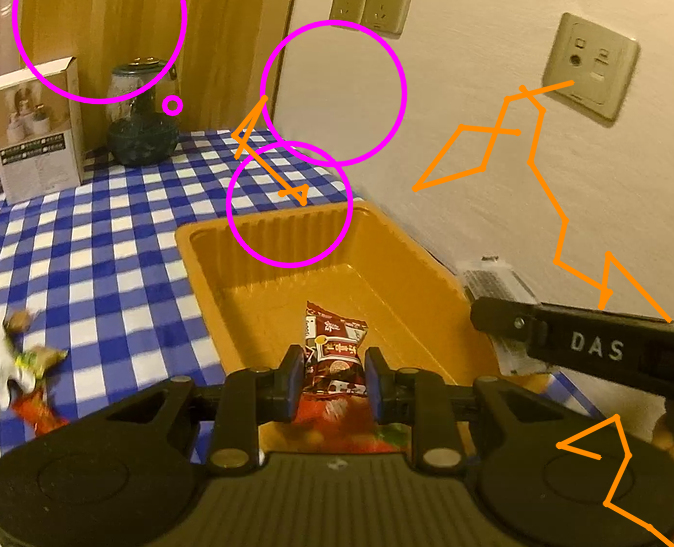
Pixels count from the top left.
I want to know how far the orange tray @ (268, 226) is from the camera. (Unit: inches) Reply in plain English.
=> 13.2 inches or so.
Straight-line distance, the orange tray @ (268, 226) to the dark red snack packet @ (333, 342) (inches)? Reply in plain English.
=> approx 8.0 inches
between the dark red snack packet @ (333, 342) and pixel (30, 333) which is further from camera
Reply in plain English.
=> Pixel (30, 333) is the farther one.
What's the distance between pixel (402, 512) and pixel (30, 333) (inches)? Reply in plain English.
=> It's about 13.7 inches.
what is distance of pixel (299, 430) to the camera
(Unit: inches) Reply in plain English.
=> 8.7 inches from the camera.
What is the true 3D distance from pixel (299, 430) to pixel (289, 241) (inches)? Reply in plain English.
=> Roughly 7.5 inches.
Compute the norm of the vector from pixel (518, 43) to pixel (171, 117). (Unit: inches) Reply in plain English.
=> The distance is about 19.3 inches.
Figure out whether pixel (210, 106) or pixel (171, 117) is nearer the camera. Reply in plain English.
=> Pretty sure it's pixel (171, 117).
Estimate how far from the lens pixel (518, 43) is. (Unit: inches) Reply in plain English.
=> 11.0 inches or so.
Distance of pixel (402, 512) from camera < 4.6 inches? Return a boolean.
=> True
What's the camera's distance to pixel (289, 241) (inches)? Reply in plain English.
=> It's 13.9 inches away.
